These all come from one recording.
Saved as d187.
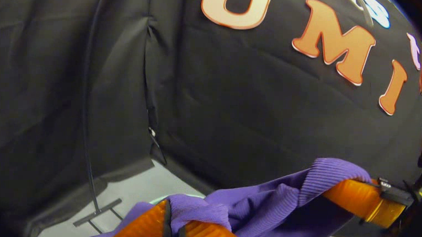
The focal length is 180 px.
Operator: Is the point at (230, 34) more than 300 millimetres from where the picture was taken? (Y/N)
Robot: Y
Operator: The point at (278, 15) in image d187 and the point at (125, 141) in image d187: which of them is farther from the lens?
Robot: The point at (125, 141) in image d187
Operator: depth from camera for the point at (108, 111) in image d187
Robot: 704 millimetres
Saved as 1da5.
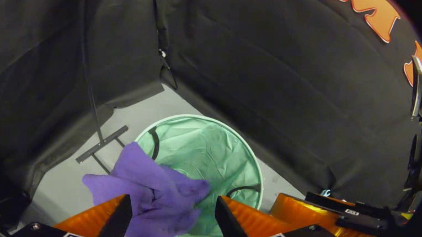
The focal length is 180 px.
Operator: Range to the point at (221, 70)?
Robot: 810 millimetres
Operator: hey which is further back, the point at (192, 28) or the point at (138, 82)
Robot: The point at (138, 82)
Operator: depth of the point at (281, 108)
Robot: 782 millimetres
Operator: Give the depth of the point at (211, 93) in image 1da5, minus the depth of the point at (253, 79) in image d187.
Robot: 221 millimetres
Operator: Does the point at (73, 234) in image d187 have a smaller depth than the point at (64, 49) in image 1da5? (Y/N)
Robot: N
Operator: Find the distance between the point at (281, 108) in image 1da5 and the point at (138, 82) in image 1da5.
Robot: 733 millimetres
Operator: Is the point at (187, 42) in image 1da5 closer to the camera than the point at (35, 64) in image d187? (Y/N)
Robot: N
